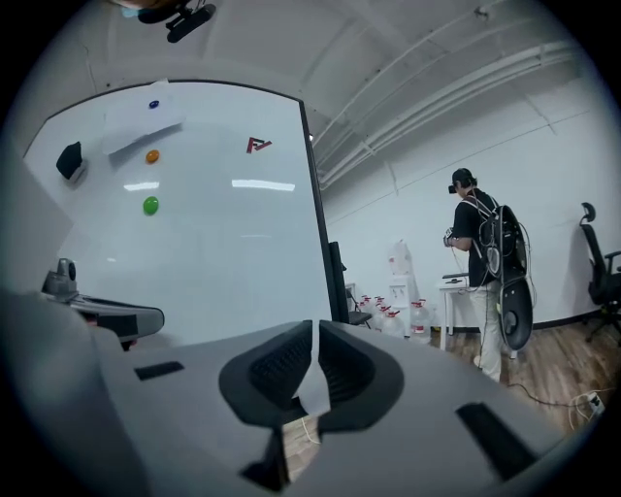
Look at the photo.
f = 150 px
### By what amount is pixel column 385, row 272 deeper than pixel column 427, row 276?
1.8 ft.

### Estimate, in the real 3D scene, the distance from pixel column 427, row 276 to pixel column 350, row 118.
9.5 ft.

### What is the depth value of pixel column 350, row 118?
6.8 ft.

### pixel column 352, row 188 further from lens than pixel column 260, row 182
Yes.

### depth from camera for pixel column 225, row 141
0.9 ft.

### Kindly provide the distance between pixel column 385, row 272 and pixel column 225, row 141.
8.4 ft.

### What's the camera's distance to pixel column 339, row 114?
5.1 ft.

